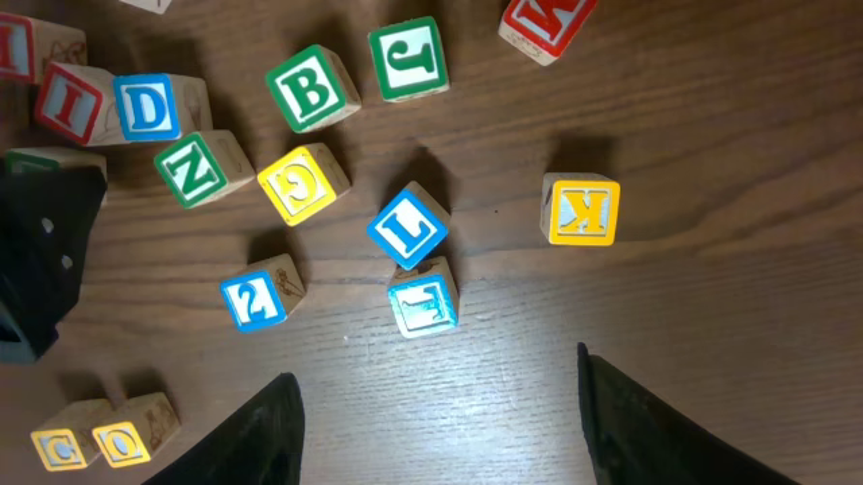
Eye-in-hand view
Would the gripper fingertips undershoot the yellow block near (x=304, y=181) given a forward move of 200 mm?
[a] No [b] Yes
a
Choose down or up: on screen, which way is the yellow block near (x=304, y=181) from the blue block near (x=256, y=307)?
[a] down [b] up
b
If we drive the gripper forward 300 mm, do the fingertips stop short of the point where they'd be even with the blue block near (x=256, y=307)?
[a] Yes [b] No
b
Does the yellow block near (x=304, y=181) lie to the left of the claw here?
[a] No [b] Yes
b
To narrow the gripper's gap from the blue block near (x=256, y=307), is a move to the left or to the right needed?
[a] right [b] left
b
